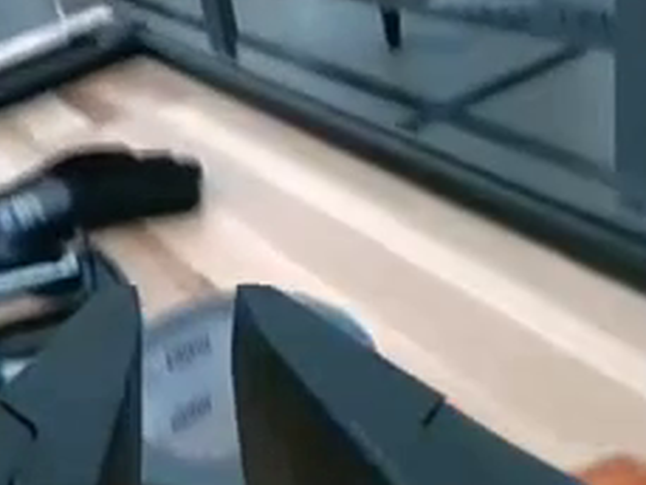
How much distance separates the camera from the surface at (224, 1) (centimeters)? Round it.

Its depth is about 240 cm.

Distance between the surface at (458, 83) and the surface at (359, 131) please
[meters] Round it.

Somewhere around 2.05 m.

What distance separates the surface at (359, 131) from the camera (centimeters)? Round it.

Close to 62 cm.

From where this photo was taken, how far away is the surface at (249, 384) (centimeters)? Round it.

10 cm, roughly.

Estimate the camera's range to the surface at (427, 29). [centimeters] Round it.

It's about 298 cm away.

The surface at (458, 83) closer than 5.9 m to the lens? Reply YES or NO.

YES

